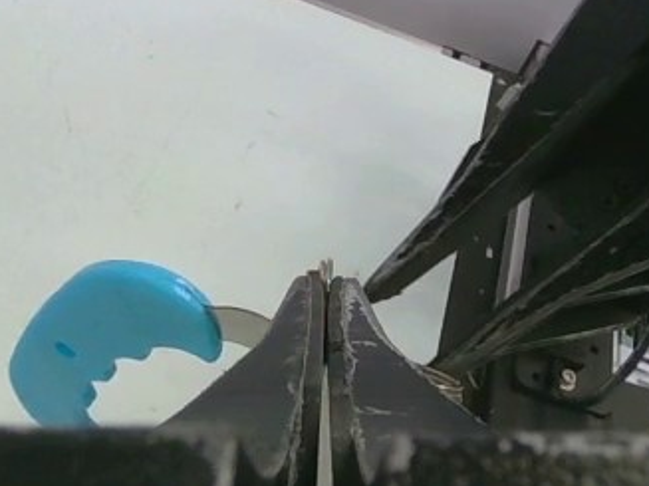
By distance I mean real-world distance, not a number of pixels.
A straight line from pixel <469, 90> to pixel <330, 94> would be 14.3 cm long.
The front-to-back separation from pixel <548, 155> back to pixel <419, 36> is 63.0 cm.
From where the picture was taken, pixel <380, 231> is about 58.3 cm away.
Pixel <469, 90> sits 72.2 cm from the camera.
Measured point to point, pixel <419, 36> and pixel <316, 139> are 26.3 cm apart.
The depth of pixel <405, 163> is 63.6 cm.
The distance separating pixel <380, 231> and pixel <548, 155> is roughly 39.0 cm.
